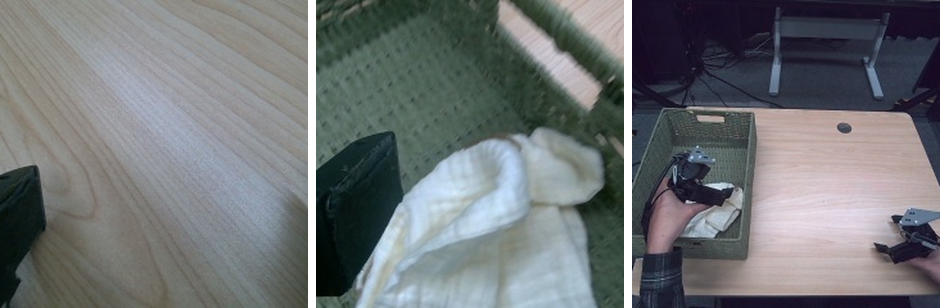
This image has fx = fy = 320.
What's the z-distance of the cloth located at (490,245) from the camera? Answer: 18.0 centimetres.
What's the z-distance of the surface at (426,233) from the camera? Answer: 18.9 centimetres.
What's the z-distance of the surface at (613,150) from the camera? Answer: 16.0 centimetres.
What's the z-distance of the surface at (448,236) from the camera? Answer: 15.8 centimetres.
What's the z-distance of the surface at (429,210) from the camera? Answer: 19.2 centimetres.
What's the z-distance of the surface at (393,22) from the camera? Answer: 29.2 centimetres.
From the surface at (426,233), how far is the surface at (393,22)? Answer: 20.0 centimetres.
